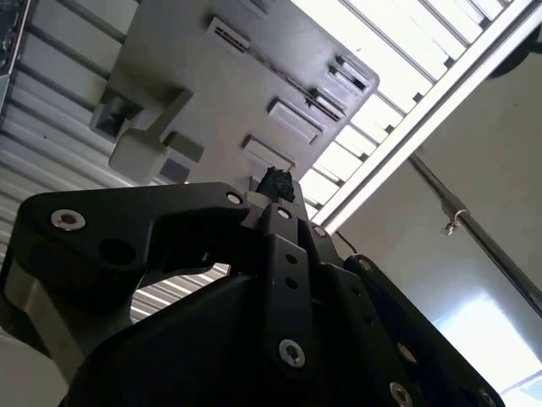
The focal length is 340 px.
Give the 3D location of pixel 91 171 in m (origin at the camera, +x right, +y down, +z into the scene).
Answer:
(-0.203, -0.035, 0.378)

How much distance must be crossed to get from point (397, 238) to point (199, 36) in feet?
4.38

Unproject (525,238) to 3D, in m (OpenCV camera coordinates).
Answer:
(1.134, 0.159, 1.472)

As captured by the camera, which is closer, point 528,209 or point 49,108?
point 49,108

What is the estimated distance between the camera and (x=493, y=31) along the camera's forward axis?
0.992 ft

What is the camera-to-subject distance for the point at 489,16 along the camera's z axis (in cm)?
29.6

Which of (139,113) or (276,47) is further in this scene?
(139,113)

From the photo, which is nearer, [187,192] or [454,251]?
[187,192]

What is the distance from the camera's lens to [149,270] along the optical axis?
0.288ft

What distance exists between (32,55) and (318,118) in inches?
10.94

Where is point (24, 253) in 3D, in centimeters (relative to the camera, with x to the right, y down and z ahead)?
(-4.9, 1.0, 6.6)

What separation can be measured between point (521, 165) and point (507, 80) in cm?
35.7

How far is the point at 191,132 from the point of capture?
34.6 centimetres

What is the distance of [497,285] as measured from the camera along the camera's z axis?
163.4cm

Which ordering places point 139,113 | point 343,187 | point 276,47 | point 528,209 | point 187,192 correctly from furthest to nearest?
point 528,209 → point 343,187 → point 139,113 → point 276,47 → point 187,192

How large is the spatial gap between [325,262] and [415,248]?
152.2 centimetres

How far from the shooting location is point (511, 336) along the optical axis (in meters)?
1.86

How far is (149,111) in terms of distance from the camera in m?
0.34

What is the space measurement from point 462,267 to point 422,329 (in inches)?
67.84

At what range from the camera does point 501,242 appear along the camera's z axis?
148.0 cm

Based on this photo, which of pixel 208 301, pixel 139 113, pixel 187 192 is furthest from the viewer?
pixel 139 113

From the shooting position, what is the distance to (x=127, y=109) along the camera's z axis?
323 millimetres

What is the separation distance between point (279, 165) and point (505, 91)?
114.5 cm
